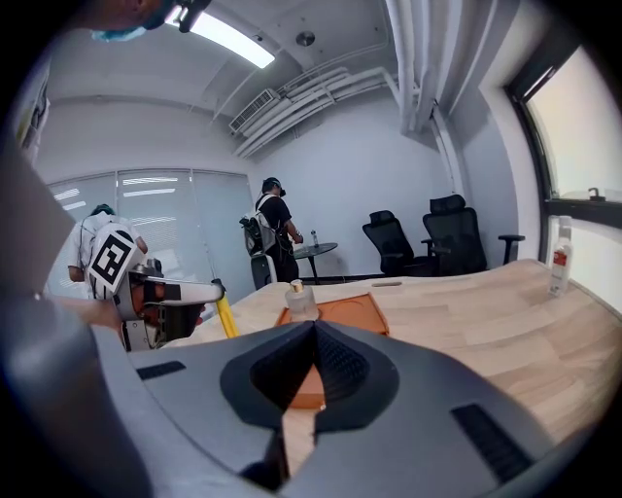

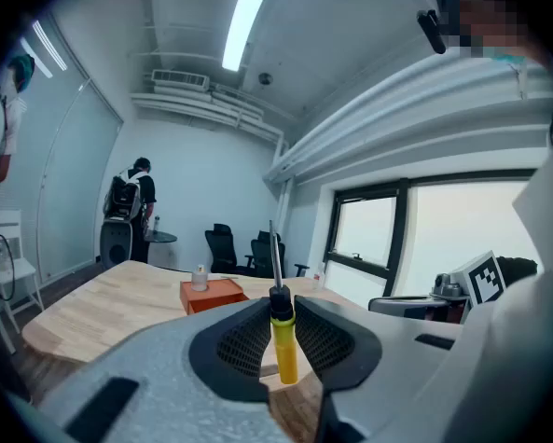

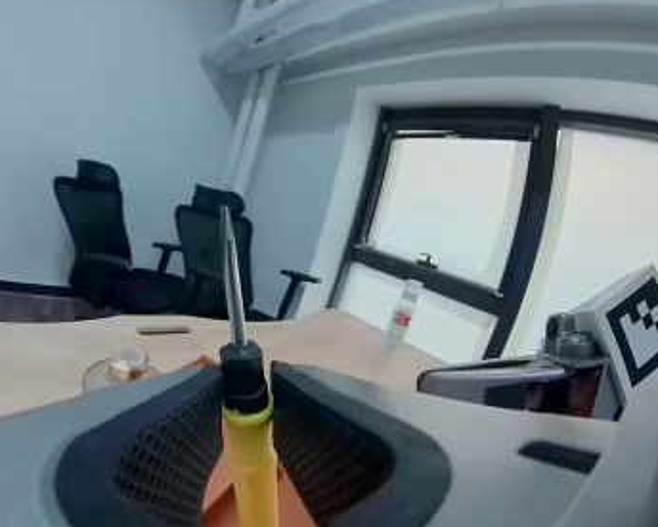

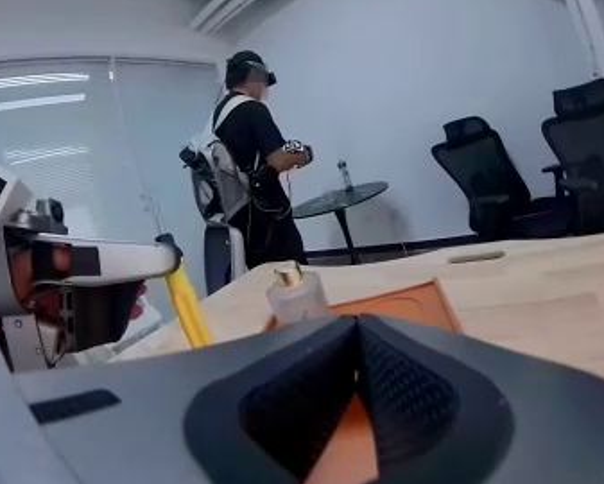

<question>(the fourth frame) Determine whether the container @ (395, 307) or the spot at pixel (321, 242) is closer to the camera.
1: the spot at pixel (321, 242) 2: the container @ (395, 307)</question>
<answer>2: the container @ (395, 307)</answer>
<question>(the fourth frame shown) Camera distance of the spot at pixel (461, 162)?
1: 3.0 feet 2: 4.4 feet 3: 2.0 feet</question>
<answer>2: 4.4 feet</answer>
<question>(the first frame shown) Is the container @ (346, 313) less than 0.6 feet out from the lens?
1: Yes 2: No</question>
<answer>2: No</answer>
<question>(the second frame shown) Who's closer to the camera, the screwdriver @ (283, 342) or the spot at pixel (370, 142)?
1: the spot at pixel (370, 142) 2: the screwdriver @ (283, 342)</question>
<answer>2: the screwdriver @ (283, 342)</answer>
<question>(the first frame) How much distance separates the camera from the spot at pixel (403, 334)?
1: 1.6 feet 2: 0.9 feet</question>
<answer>2: 0.9 feet</answer>
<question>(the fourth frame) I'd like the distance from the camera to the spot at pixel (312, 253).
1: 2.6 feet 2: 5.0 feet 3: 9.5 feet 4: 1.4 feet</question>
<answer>3: 9.5 feet</answer>
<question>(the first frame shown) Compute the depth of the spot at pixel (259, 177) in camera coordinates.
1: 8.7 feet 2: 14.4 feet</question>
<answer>1: 8.7 feet</answer>
